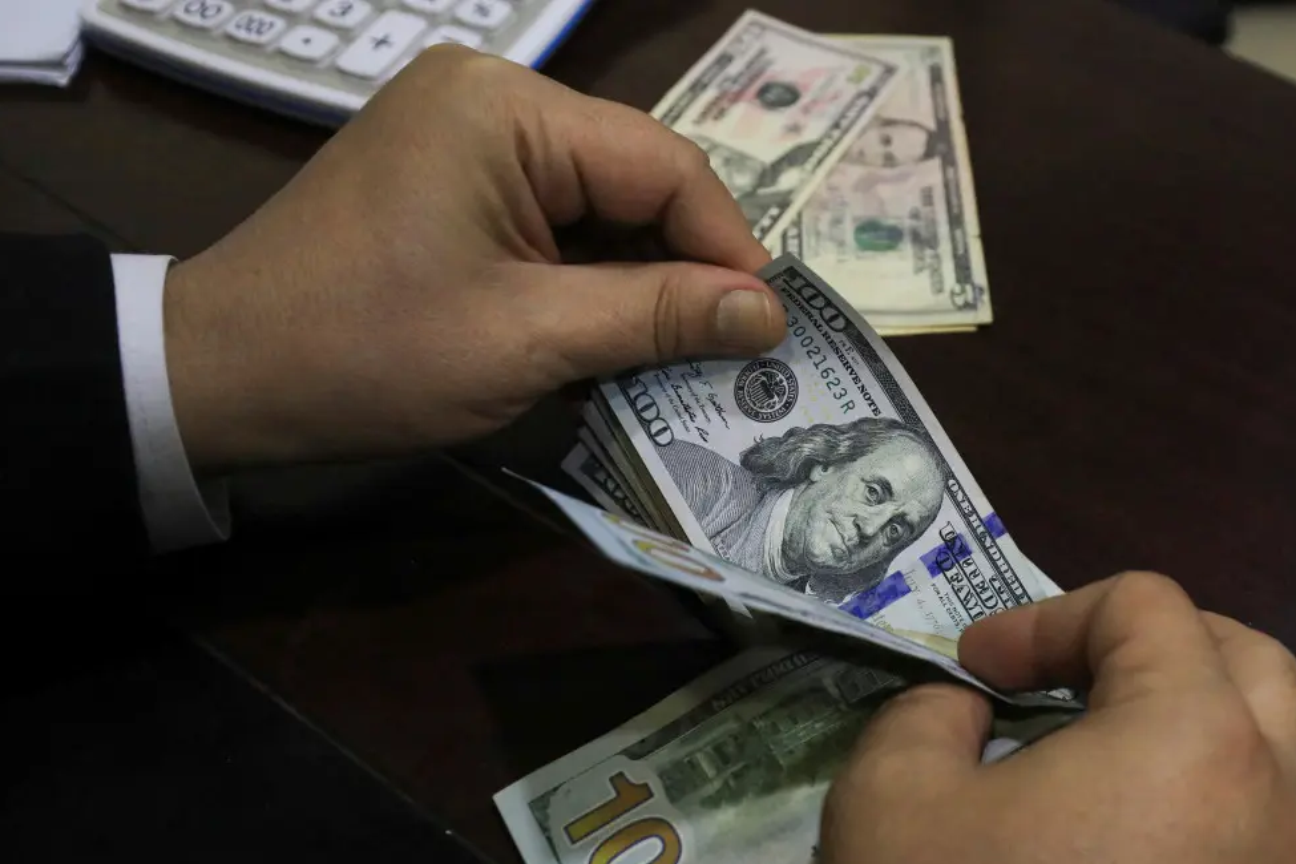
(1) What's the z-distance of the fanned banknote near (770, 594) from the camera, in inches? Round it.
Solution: 12
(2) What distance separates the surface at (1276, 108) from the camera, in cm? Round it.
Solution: 46
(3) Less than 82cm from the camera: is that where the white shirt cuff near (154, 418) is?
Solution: Yes.
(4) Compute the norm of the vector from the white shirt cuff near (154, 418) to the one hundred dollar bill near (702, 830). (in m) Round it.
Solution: 0.16
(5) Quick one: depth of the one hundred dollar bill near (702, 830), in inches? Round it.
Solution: 13
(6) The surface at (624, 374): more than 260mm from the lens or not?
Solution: Yes.
